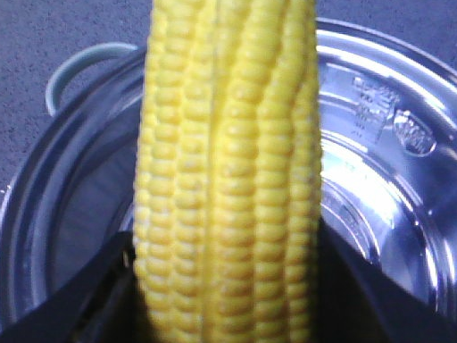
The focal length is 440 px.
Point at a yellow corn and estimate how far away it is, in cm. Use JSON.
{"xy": [228, 187], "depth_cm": 8.6}
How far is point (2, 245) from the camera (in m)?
0.193
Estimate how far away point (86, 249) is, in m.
0.227
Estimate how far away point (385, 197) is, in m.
0.264
